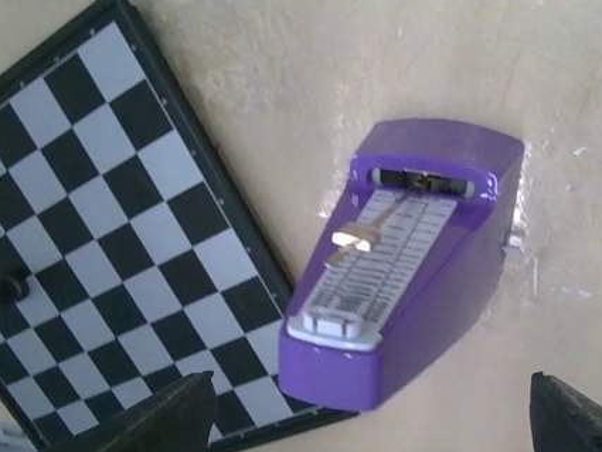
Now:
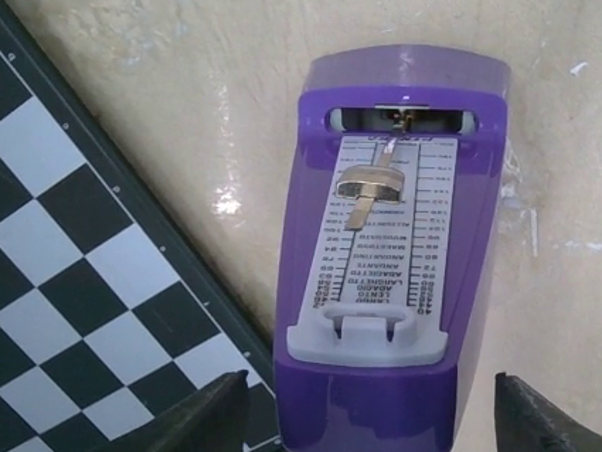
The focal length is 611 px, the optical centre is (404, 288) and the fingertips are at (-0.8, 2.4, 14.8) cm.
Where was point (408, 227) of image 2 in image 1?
[390, 264]
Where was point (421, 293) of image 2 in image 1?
[377, 308]
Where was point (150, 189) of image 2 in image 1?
[246, 204]
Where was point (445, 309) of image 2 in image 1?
[389, 321]
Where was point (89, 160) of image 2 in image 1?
[206, 179]
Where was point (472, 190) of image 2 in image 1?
[449, 243]
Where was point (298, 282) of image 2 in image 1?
[306, 291]
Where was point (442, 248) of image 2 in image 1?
[405, 282]
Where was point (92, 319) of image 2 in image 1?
[191, 295]
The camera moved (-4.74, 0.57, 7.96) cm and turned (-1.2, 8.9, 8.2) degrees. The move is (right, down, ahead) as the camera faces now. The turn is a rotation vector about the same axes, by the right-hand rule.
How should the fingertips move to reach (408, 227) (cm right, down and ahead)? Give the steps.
Match in image 1: (390, 264)
Lens distortion: small
Corrected for the turn = (390, 264) rotated by (1.2, -8.9, -8.2) degrees = (290, 260)
Disparity in x = 290 - 408 = -118 px
Pixels from centre = 290 - 404 = -114 px
Depth = (focal length * move right - pixels from centre * move ahead) / disparity = (611 * (-4.74) - (-114) * 7.96) / (-118) = (-2896.14 - (-907.44)) / (-118) = -1988.7 / (-118) = 16.9 cm
Right of the camera = (x - centre x) * depth / focal length = (408 - 404) * 16.9 / 611 = 0.1 cm
Down from the camera = (y - centre y) * depth / focal length = (227 - 288) * 16.9 / 611 = -1.7 cm
Offset = (right, down, depth) - fingertips = (0.1, -1.7, 16.9) - (-0.8, 2.4, 14.8) = (0.9, -4.1, 2.1) cm
Between the fingers? no
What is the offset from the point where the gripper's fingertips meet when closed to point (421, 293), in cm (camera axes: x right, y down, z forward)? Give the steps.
Match in image 1: (377, 308)
Lens distortion: small
Corrected for the turn = (377, 308) rotated by (1.2, -8.9, -8.2) degrees = (283, 306)
Disparity in x = 283 - 421 = -138 px
Pixels from centre = 283 - 404 = -121 px
Depth = (focal length * move right - pixels from centre * move ahead) / disparity = (611 * (-4.74) - (-121) * 7.96) / (-138) = (-2896.14 - (-963.16)) / (-138) = -1932.98 / (-138) = 14.0 cm
Right of the camera = (x - centre x) * depth / focal length = (421 - 404) * 14.0 / 611 = 0.4 cm
Down from the camera = (y - centre y) * depth / focal length = (293 - 288) * 14.0 / 611 = 0.1 cm
Offset = (right, down, depth) - fingertips = (0.4, 0.1, 14.0) - (-0.8, 2.4, 14.8) = (1.2, -2.3, -0.8) cm
Between the fingers? no
